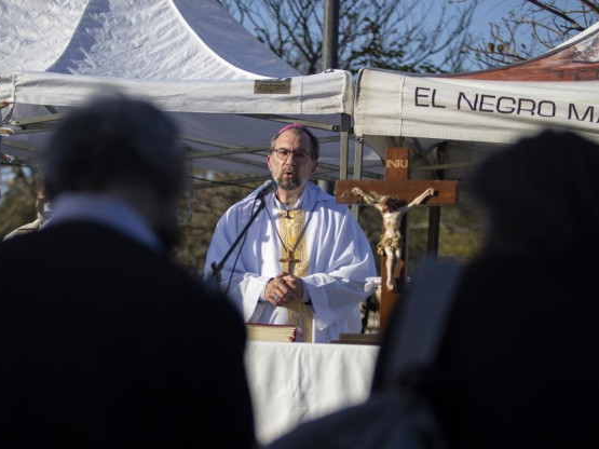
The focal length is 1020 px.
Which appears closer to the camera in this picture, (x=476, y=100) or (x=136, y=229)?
(x=136, y=229)

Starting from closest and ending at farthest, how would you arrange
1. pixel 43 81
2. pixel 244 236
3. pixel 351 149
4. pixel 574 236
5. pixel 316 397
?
pixel 574 236
pixel 316 397
pixel 244 236
pixel 43 81
pixel 351 149

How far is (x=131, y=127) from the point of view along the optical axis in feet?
5.87

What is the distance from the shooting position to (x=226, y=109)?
6.09m

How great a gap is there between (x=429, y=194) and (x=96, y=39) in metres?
4.62

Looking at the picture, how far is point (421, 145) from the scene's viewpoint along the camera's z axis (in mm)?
8608

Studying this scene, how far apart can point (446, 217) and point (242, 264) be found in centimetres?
1438

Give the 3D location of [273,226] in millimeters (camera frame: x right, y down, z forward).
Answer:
(-136, 9, 5369)

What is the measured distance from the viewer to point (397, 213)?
4.66m

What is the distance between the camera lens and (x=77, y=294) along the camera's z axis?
5.41ft

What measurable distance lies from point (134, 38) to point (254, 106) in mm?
2779

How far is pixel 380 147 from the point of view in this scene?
7.69m

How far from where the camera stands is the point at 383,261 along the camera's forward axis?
14.8 feet

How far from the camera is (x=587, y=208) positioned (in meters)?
1.67

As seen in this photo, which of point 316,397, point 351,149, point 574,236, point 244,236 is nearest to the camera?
point 574,236

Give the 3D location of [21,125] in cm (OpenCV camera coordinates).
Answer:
(-205, -73, 749)

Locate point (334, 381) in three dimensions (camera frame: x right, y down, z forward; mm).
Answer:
(140, 637, 4152)

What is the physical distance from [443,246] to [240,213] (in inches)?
566

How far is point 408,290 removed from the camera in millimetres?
1733

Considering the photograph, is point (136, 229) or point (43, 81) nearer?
point (136, 229)

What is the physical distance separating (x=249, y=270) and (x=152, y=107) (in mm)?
3452

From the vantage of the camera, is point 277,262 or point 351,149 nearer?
point 277,262

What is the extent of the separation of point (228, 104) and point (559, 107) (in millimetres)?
1959
